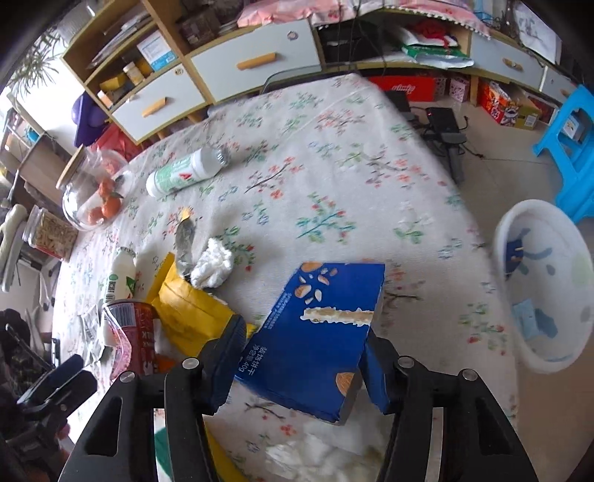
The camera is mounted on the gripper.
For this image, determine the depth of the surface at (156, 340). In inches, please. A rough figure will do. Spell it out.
Seven inches.
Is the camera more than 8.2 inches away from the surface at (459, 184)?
Yes.
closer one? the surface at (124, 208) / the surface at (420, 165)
The surface at (420, 165).
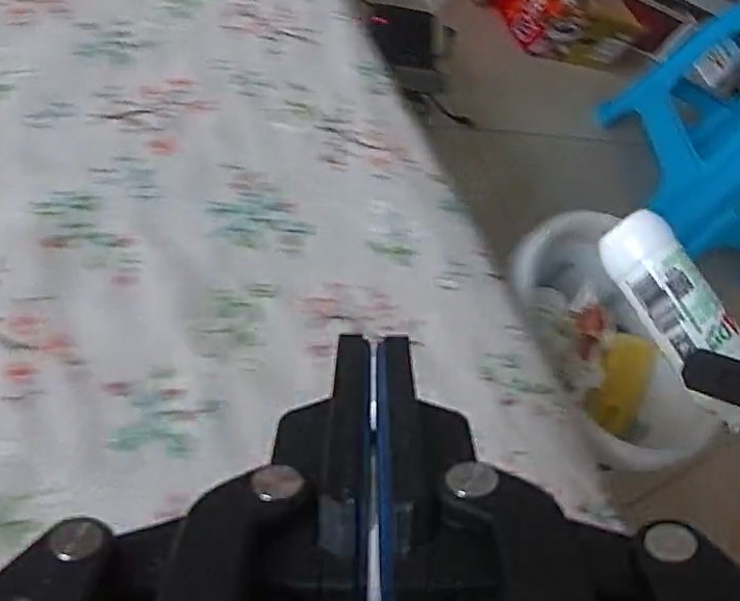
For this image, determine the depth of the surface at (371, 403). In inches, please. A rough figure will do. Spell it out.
Four inches.
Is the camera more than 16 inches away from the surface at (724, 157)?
Yes.
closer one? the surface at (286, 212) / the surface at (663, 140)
The surface at (286, 212).
